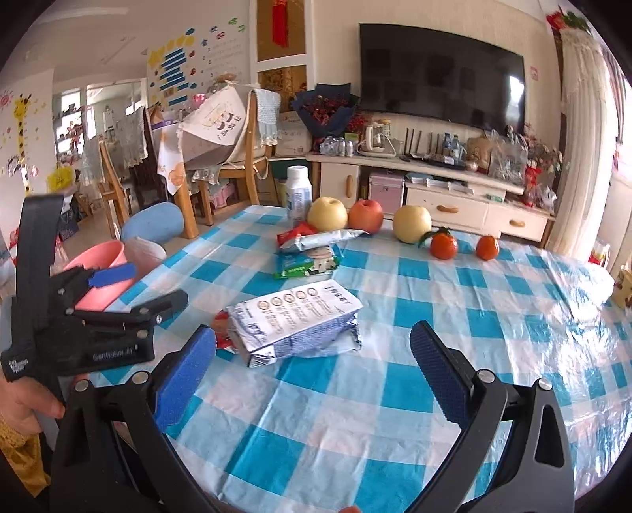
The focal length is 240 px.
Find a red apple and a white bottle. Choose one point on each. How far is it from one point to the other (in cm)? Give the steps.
Red apple: at (365, 214), depth ≈ 47.2 cm
White bottle: at (297, 186), depth ≈ 46.9 cm
Offset in the image plane ≈ 14.8 cm
Depth offset = 47.2 - 46.9 = 0.3 cm
Total distance = √(offset in the image plane² + depth offset²) = √(14.8² + 0.3²) = 14.8 cm
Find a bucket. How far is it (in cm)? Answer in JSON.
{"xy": [106, 255], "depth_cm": 40.0}
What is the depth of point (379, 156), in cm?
138.7
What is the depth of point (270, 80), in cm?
149.8
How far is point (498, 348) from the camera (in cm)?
23.1
